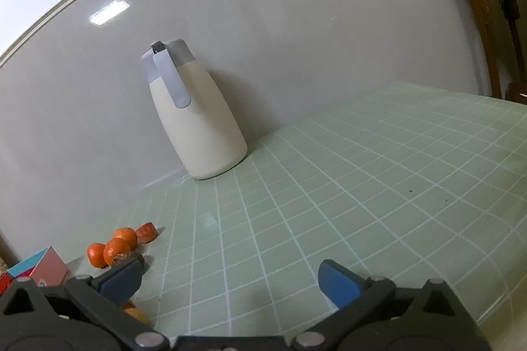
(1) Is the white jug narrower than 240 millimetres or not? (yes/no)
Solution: yes
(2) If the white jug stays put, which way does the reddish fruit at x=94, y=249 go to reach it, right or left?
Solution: right
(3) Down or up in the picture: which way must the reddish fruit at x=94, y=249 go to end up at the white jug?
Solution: up
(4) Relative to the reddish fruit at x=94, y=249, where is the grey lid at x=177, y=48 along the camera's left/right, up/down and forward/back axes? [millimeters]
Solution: 112 to the right, 340 up and 55 forward
